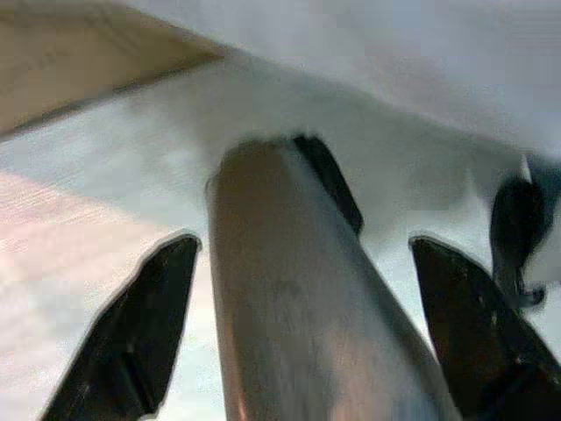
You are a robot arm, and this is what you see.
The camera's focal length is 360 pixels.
Input: Does pixel (488, 298) or pixel (144, 237) sit farther from the camera?
Output: pixel (144, 237)
Input: Give me the direct distance from pixel (186, 274) to pixel (281, 344). Measure in centimetres.
Output: 3.4
Input: Tell me the distance from the viewpoint to pixel (186, 274). Measure in centimetres.
Output: 10.2
Input: For this photo, is pixel (336, 311) or pixel (168, 208) closer to the camera?
Output: pixel (336, 311)
Input: Next, the distance between pixel (525, 333) and pixel (488, 298). Measure in centimetres.
Output: 0.9
Input: What depth does the camera see pixel (281, 344) at, in centimetres?
Output: 10.2
Input: what depth is pixel (525, 333) at
Measure in centimetres.
Output: 7.2
